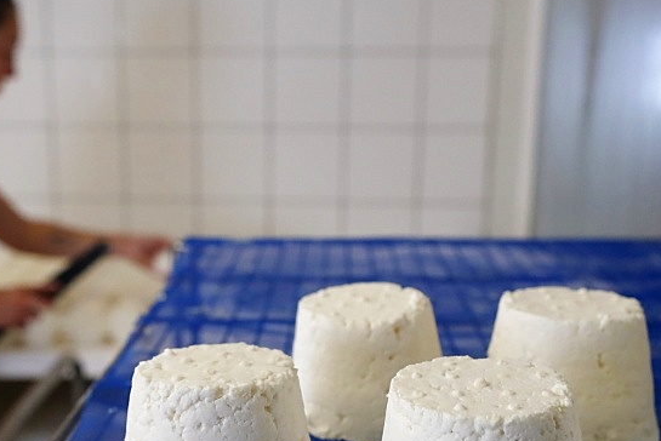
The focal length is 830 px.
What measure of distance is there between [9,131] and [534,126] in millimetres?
1323

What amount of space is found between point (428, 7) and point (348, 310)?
146 cm

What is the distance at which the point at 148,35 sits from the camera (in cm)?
209

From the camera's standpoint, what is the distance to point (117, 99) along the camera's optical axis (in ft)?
6.96

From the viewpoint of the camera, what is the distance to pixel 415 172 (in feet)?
7.07

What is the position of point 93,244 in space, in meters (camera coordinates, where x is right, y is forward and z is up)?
(-0.53, 1.83, -0.05)

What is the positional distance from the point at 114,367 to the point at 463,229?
4.94 feet

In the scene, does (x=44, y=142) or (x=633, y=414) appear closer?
(x=633, y=414)

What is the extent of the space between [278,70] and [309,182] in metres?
0.29

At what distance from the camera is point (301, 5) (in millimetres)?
2071

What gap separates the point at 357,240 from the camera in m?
1.35

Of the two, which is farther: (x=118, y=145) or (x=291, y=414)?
(x=118, y=145)

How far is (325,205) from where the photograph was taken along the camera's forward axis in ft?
7.15

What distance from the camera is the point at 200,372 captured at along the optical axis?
0.59 metres

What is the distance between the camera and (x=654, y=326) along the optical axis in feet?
3.10

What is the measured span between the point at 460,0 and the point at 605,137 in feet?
2.06

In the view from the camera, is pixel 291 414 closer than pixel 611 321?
Yes

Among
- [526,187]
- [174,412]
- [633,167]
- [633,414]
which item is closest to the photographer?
[174,412]

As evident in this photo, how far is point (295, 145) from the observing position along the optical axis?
2144 millimetres

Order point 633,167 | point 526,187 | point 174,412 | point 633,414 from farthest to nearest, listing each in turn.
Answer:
point 526,187 → point 633,167 → point 633,414 → point 174,412

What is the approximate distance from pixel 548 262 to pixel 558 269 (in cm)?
5

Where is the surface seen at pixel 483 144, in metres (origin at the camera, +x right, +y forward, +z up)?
(0.39, 2.15, 0.19)

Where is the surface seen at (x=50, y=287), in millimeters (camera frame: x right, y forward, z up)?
(-516, 1513, -124)
